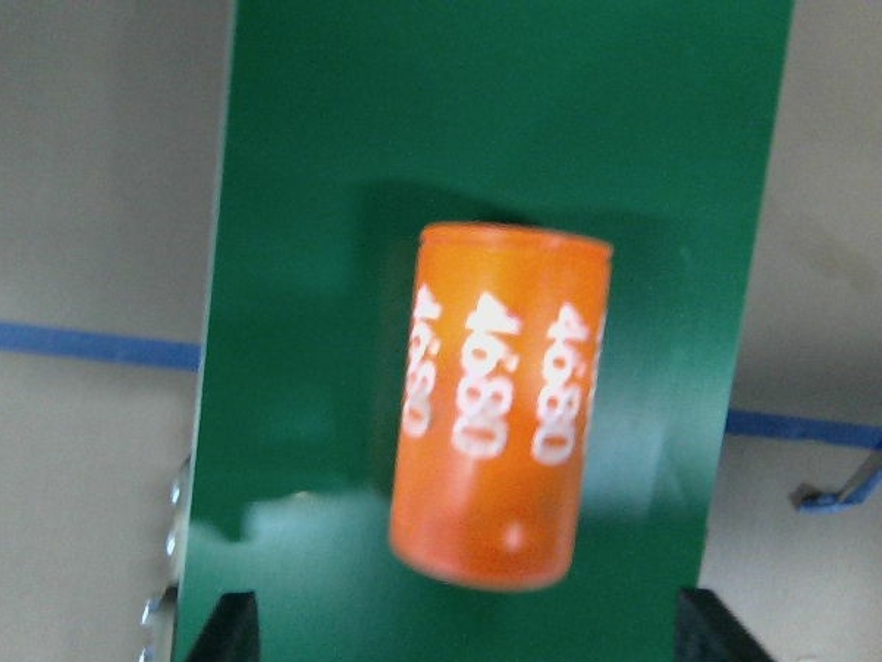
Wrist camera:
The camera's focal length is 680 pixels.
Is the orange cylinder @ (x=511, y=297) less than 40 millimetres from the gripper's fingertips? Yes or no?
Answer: no
